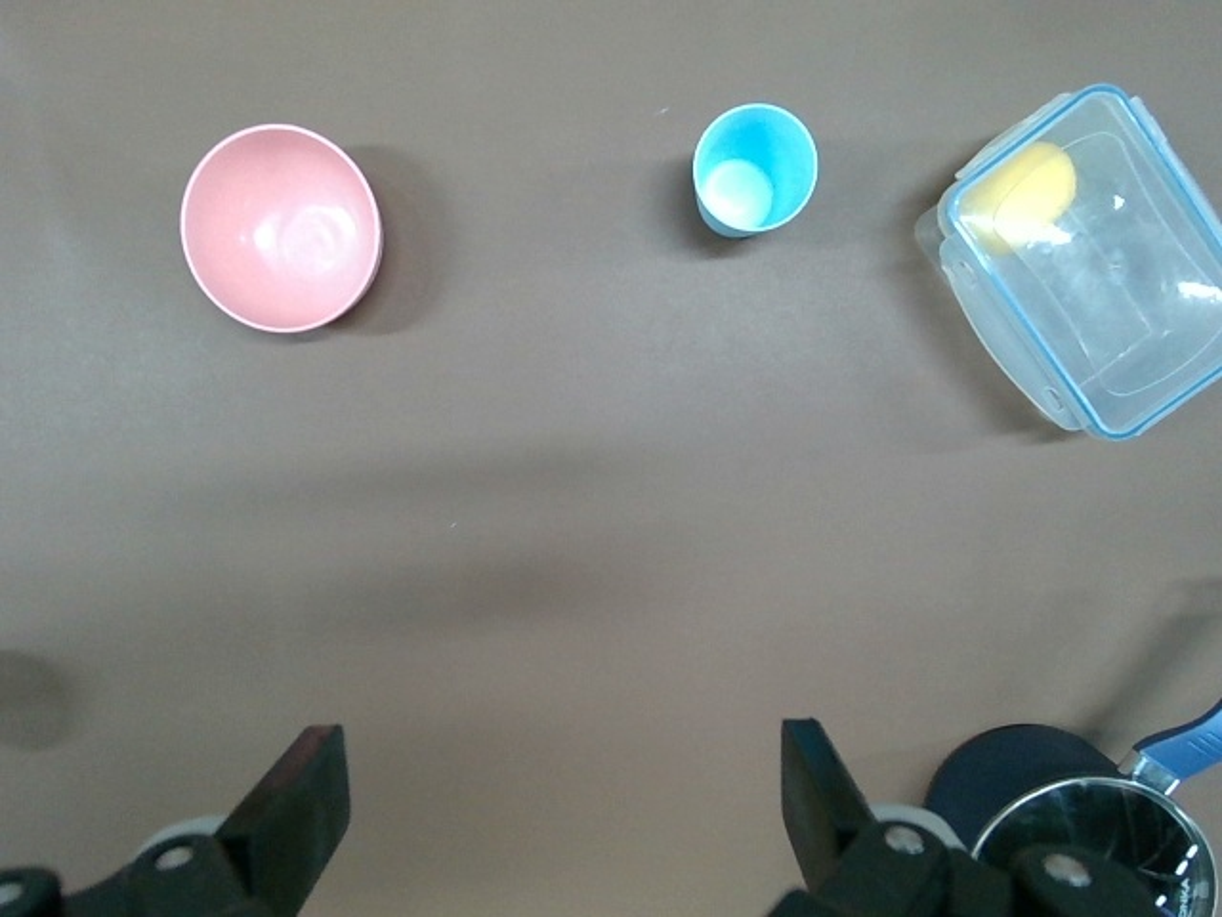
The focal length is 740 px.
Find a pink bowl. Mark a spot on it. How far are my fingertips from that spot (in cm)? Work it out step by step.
Where the fingertips would meet: pixel (567, 730), depth ≈ 16.4 cm
Pink bowl: pixel (281, 224), depth ≈ 52.3 cm
Ahead = object depth - fingertip depth = 52.3 - 16.4 = 35.9 cm
Right of the fingertips ≈ -22.7 cm
Down from the fingertips ≈ -22.8 cm
Straight-line distance = √(ahead² + right² + down²) = √(35.9² + (-22.7)² + (-22.8)²) = 48.2 cm
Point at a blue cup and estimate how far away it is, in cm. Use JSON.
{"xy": [757, 157], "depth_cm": 51.2}
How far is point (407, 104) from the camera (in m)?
0.526
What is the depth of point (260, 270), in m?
0.522
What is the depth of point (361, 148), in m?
0.530
